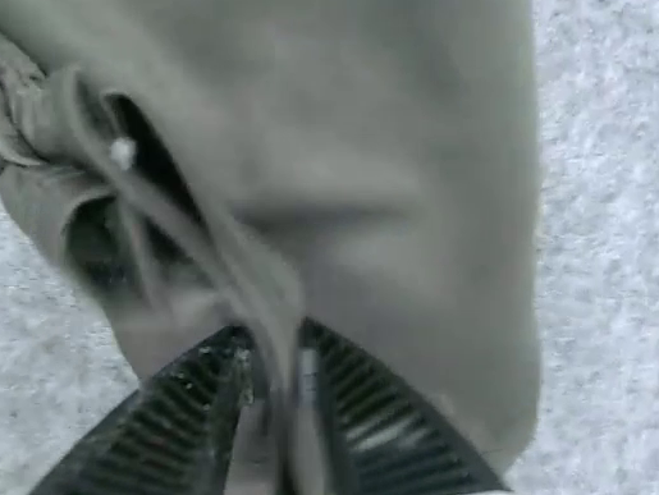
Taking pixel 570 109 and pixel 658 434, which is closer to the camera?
pixel 570 109

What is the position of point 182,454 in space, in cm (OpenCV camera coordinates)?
(-2.3, 3.2, 8.9)

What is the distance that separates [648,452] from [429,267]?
5.22 inches

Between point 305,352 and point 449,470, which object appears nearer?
point 449,470

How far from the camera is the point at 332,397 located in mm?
104

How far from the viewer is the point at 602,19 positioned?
0.158 metres

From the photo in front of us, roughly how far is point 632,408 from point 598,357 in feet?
0.098

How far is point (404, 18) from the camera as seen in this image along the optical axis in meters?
0.143

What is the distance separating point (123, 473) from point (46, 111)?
0.093 m

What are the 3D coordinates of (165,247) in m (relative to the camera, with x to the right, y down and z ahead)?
(-0.044, 0.000, 0.153)

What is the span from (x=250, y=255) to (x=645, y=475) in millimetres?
188

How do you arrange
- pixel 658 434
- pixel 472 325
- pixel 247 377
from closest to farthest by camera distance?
pixel 247 377, pixel 472 325, pixel 658 434

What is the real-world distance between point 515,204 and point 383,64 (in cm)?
5.6

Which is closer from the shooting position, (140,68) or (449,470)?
(449,470)

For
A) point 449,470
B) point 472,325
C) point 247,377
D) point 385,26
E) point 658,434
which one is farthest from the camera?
point 658,434

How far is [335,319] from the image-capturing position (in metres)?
0.172

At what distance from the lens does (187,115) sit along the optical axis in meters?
0.146

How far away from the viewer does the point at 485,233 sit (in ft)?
0.561

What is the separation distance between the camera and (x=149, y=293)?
0.155 meters

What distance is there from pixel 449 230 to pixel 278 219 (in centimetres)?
4.9

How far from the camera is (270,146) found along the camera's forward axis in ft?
0.495

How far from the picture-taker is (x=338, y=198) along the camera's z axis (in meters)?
0.157

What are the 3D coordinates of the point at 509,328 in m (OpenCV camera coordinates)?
(0.058, 0.026, 0.188)
